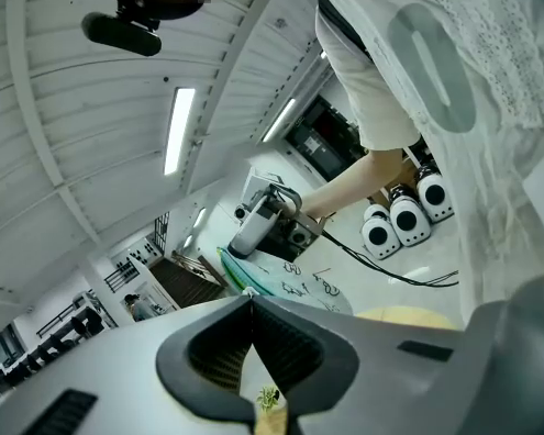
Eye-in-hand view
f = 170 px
(1) What's the distance from my viewpoint to the point at <178, 196> (meters)? Answer in JSON.
Solution: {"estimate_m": 3.30}
(2) Is distance camera to the point at <97, 245> smaller than 0.8 m? Answer in JSON.
Solution: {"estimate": false}
(3) Depth estimate for the point at <152, 200>, please. Use meters. Answer in JSON.
Solution: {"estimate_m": 2.81}
